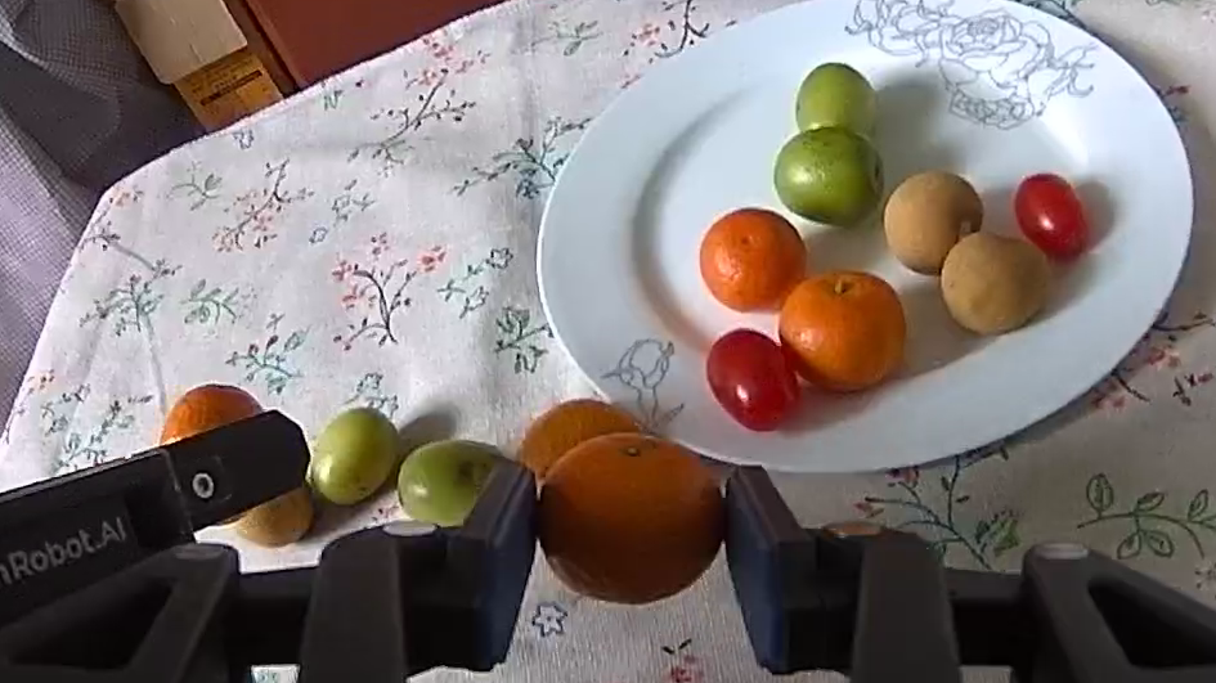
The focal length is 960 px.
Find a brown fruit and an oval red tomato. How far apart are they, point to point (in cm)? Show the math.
Brown fruit: at (934, 206), depth ≈ 25.0 cm
Oval red tomato: at (749, 369), depth ≈ 23.2 cm
Offset across the image ≈ 6.8 cm
Depth offset = 25.0 - 23.2 = 1.8 cm
Total distance = sqrt(offset across the image^2 + depth offset^2) = sqrt(6.8^2 + 1.8^2) = 7.0 cm
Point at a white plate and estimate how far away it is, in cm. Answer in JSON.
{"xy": [992, 90], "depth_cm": 30.7}
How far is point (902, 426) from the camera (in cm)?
22.6
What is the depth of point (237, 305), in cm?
37.2
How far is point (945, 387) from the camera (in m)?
0.230
